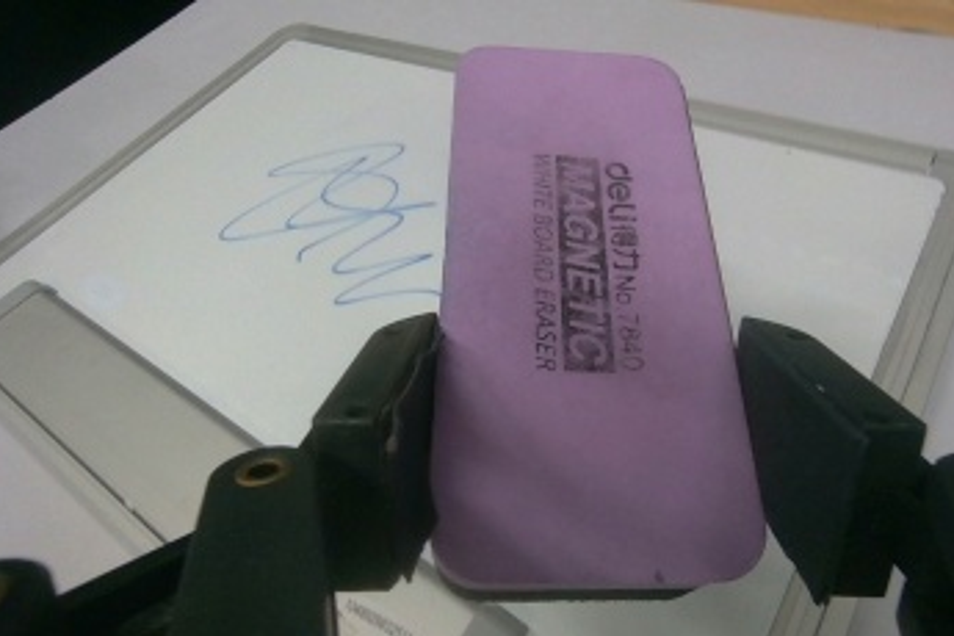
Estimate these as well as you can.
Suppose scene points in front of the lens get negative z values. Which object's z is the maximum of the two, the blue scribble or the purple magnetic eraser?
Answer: the purple magnetic eraser
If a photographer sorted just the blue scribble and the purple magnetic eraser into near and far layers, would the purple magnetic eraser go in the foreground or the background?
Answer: the foreground
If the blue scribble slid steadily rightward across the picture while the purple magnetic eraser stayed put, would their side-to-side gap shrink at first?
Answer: yes
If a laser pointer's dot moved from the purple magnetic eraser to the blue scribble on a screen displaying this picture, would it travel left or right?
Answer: left
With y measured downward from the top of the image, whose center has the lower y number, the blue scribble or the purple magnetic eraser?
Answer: the blue scribble
